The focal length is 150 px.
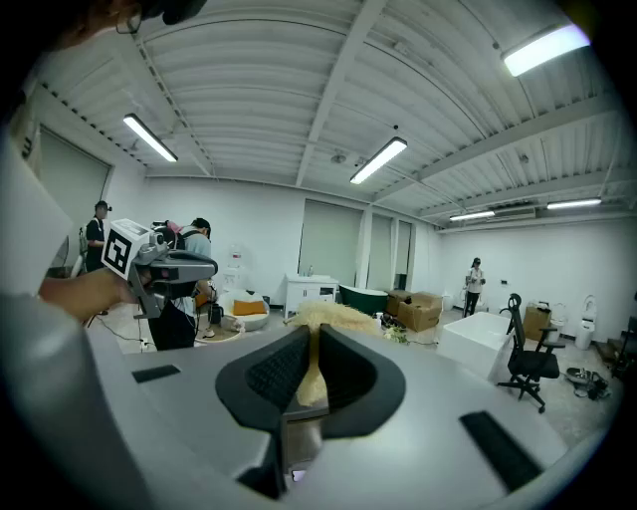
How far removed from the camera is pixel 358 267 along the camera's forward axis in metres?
3.74

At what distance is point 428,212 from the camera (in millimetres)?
3565

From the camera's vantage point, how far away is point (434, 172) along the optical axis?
72.75 inches

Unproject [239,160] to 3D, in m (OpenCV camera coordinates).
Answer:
(-1.512, -1.724, 2.413)

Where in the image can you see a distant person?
[474, 283]

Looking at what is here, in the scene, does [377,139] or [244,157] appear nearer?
[377,139]

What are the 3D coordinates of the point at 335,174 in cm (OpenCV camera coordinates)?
(34.5, -153.6, 281.2)

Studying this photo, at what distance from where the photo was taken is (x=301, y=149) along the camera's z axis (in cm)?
210.7

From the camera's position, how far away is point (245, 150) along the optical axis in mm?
2119

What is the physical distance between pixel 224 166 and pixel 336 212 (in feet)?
9.09

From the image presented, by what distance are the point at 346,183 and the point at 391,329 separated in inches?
120.73

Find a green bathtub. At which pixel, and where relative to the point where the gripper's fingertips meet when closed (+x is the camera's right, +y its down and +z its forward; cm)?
(363, 296), offset (92.6, 86.7, 281.7)

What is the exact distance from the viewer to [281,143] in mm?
1970

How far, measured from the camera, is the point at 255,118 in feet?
4.66

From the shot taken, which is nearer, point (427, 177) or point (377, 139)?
point (377, 139)

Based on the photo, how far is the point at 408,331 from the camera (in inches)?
94.52

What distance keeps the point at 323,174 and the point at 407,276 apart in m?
3.82

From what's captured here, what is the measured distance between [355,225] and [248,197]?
269.2cm

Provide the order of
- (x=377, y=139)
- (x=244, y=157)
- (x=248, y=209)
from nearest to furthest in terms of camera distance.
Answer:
1. (x=377, y=139)
2. (x=244, y=157)
3. (x=248, y=209)
